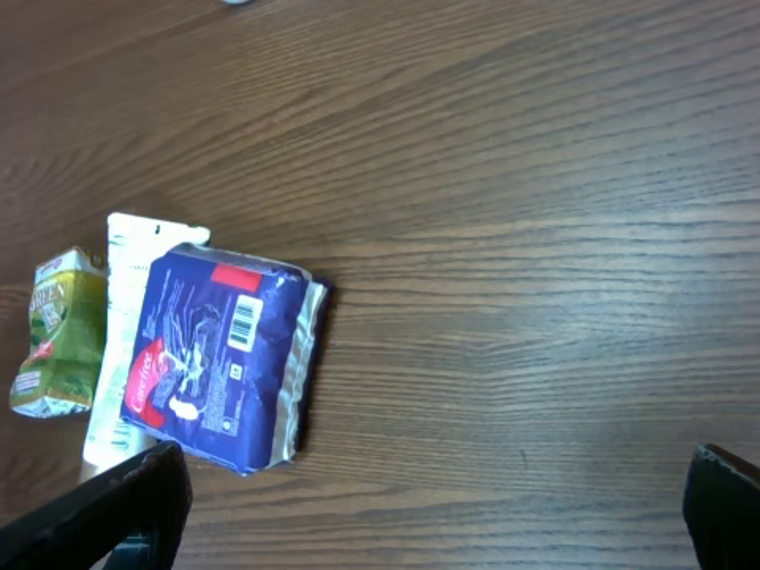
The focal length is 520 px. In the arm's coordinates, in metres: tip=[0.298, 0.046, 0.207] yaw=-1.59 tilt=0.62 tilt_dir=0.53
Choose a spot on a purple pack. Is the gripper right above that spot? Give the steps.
Purple pack: pixel (233, 311)
Where the gripper would land: (567, 376)
Error right in the image ≈ -0.196 m
Error up in the image ≈ 0.038 m
Image right, in the arm's axes = (cos(yaw), sin(yaw)) = (cos(-1.59), sin(-1.59)) = (-0.019, -1.000)
Image up, in the arm's axes = (-sin(yaw), cos(yaw)) = (1.000, -0.019)
Move = error right * image right + error up * image up = -0.196 * (-0.019, -1.000) + 0.038 * (1.000, -0.019) = (0.042, 0.195) m
Goal = tip + move = (0.298, 0.046) + (0.042, 0.195) = (0.340, 0.241) m
Distance to move = sqrt(0.042^2 + 0.195^2) = 0.199 m
Lined up (within 0.02 m)? 0.199 >= 0.02, so no
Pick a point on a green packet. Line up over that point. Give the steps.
Green packet: pixel (56, 379)
Where the gripper would land: (567, 376)
Error right in the image ≈ -0.371 m
Error up in the image ≈ -0.012 m
Image right, in the arm's axes = (cos(yaw), sin(yaw)) = (cos(-1.59), sin(-1.59)) = (-0.019, -1.000)
Image up, in the arm's axes = (-sin(yaw), cos(yaw)) = (1.000, -0.019)
Move = error right * image right + error up * image up = -0.371 * (-0.019, -1.000) + (-0.012) * (1.000, -0.019) = (-0.005, 0.371) m
Goal = tip + move = (0.298, 0.046) + (-0.005, 0.371) = (0.293, 0.417) m
Distance to move = sqrt((-0.005)^2 + 0.371^2) = 0.371 m
Lined up before moving (within 0.02 m)? 0.371 >= 0.02, so no
